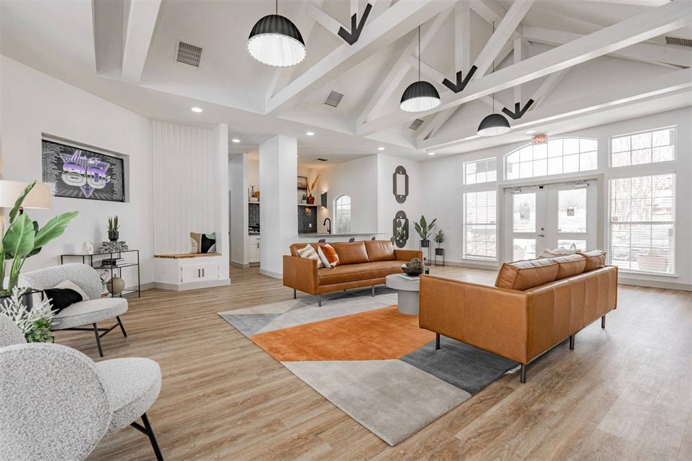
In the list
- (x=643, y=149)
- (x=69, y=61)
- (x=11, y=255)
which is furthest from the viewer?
(x=643, y=149)

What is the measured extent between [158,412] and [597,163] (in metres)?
7.80

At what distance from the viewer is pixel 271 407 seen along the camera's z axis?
2.01m

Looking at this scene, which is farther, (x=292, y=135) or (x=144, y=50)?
(x=292, y=135)

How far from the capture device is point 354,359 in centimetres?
266

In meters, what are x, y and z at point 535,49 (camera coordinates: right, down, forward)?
(3.55, -3.38, 5.91)

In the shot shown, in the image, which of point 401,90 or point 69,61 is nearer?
point 69,61

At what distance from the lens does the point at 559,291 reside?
8.01 ft

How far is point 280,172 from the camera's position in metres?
6.59

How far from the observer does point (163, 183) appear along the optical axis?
227 inches

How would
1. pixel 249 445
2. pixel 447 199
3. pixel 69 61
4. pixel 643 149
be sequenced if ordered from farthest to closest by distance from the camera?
pixel 447 199
pixel 643 149
pixel 69 61
pixel 249 445

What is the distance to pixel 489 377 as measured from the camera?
2.35 meters

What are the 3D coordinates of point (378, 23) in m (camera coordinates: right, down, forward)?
(0.33, -2.10, 3.21)

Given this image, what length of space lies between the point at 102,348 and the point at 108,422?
242 centimetres

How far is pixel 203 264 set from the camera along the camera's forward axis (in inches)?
223

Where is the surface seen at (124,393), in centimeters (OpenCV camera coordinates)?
(-91, 66, 129)

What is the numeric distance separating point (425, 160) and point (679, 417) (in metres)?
8.13

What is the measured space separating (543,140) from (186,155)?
718 centimetres

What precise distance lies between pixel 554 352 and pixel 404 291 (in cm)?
162

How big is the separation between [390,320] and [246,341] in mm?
1621

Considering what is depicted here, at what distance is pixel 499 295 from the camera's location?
2299mm

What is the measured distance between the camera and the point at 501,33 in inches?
174

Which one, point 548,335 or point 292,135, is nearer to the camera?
point 548,335
